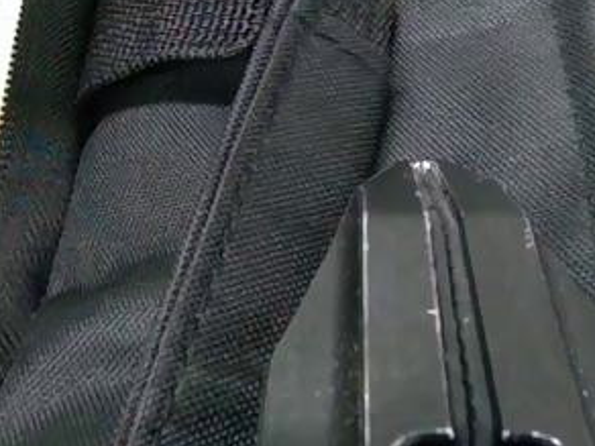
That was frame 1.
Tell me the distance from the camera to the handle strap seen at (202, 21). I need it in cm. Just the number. 11.8
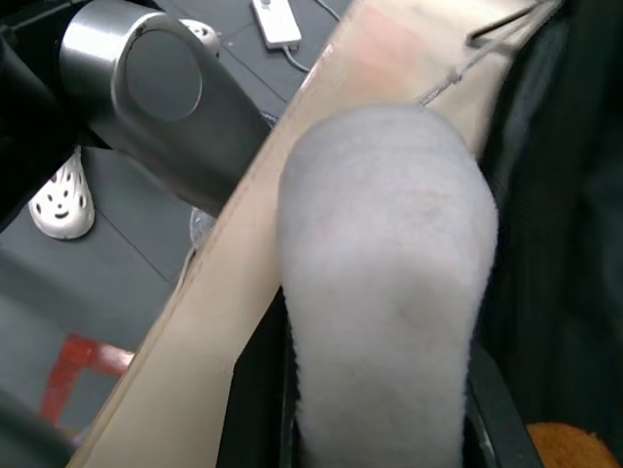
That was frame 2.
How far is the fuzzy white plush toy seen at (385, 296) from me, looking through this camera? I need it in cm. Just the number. 5.6
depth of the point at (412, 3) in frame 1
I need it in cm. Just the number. 12.3
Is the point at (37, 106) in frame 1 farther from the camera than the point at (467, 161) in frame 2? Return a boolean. true
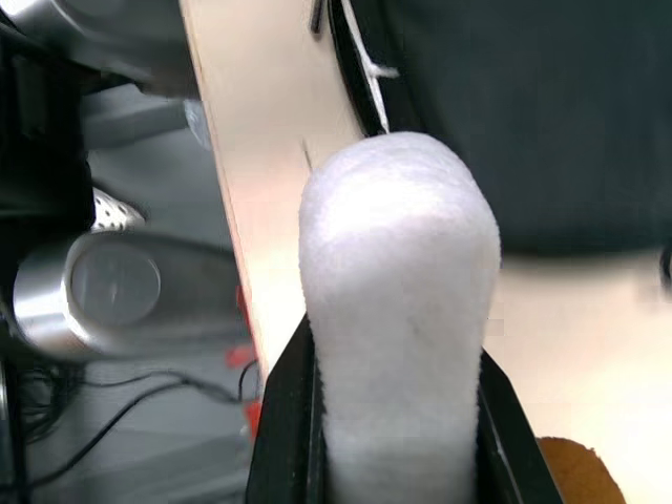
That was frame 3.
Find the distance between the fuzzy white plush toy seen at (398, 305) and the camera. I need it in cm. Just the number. 5.6
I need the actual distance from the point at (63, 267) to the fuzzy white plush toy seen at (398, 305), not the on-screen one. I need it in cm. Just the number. 28.8
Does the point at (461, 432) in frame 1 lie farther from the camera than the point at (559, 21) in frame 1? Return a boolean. false
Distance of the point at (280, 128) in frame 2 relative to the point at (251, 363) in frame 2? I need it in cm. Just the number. 15.3
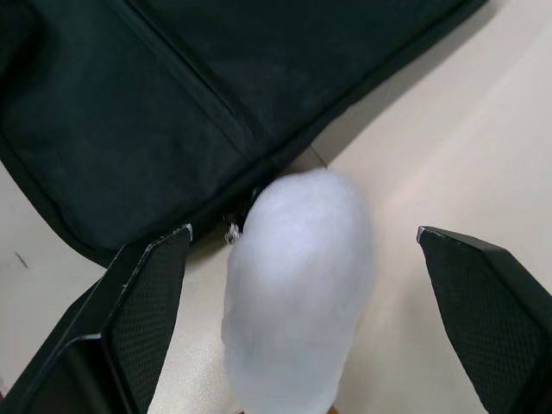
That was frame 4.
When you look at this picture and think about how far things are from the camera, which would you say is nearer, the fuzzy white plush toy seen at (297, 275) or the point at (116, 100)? fuzzy white plush toy seen at (297, 275)
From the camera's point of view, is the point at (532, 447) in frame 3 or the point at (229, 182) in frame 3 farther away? point at (229, 182) in frame 3
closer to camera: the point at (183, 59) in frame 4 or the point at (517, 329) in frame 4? point at (517, 329) in frame 4
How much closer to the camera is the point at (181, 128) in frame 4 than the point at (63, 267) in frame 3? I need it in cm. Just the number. 12.4
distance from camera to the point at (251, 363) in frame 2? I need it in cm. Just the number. 6.9
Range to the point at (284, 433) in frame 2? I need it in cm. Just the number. 6.0
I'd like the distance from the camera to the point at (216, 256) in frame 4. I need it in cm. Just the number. 15.7
